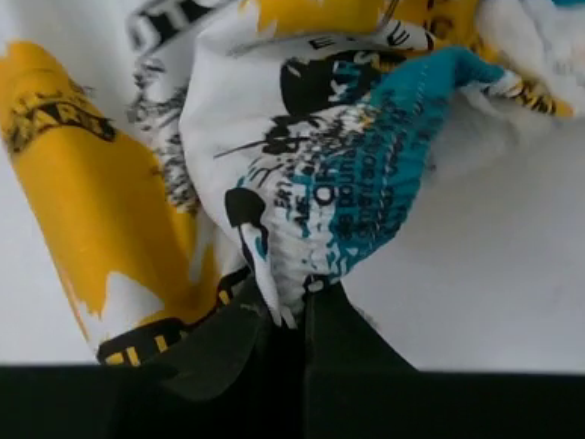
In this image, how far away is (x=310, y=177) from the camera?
119mm

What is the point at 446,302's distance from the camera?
0.265 meters

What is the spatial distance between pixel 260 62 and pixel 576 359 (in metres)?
0.190

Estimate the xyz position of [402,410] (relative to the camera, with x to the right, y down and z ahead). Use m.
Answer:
(0.006, 0.010, 0.033)

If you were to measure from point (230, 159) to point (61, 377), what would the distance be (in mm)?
107

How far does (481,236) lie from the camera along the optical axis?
0.255 meters

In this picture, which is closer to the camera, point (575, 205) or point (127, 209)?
point (127, 209)

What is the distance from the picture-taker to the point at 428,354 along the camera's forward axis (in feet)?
0.887

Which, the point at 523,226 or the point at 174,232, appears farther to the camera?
the point at 523,226

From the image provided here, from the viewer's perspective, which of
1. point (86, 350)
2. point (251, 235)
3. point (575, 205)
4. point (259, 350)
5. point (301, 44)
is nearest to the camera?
point (259, 350)

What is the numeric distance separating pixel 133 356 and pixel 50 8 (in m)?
0.124

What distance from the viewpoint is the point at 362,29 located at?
0.534 ft

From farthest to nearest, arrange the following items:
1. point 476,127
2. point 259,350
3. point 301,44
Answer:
point 476,127 → point 301,44 → point 259,350

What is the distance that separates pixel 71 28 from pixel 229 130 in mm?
90

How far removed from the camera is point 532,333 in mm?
255

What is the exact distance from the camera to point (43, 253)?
32.8cm

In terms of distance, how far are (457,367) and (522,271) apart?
0.052 m

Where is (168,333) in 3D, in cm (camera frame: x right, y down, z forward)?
(-3.2, 2.9, 15.6)

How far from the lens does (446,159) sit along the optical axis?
0.208 m

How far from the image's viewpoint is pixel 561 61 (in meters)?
0.184

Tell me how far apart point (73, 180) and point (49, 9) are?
0.070 meters

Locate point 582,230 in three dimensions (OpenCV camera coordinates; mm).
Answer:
(121, 5, 242)

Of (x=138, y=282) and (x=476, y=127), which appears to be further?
(x=476, y=127)
